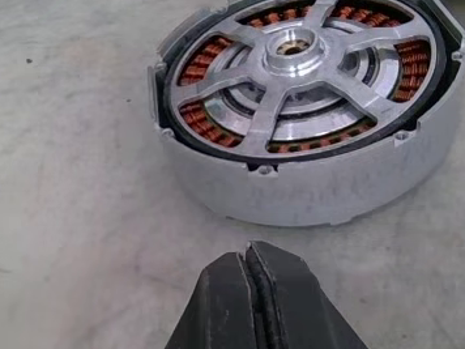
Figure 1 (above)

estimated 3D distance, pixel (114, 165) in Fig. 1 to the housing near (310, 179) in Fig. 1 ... 8.7 cm.
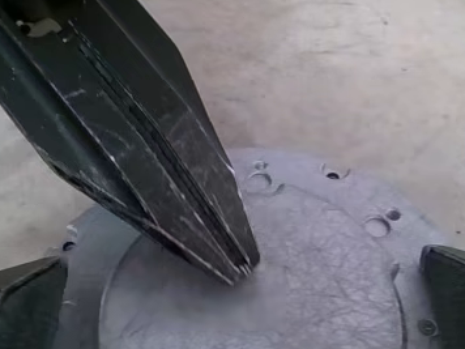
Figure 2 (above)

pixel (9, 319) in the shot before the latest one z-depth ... 15.7 cm.
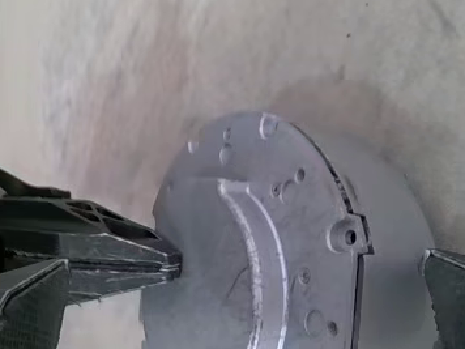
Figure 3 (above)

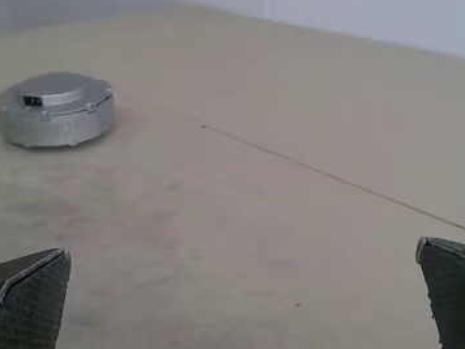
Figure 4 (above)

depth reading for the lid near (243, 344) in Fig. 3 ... 11.4 cm.
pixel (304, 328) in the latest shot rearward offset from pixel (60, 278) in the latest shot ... 13.4 cm.
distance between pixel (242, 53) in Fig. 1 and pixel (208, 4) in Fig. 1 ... 9.0 cm.
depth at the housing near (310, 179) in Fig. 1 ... 13.7 cm.
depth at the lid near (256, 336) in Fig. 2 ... 9.2 cm.
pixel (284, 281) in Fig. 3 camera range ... 10.9 cm.
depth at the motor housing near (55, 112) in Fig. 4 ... 38.5 cm.
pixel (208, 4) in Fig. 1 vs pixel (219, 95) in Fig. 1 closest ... Pixel (219, 95) in Fig. 1.
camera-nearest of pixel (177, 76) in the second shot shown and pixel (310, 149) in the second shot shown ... Pixel (177, 76) in the second shot shown.
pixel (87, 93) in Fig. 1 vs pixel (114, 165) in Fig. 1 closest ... Pixel (114, 165) in Fig. 1.
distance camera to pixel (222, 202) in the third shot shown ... 12.7 cm.
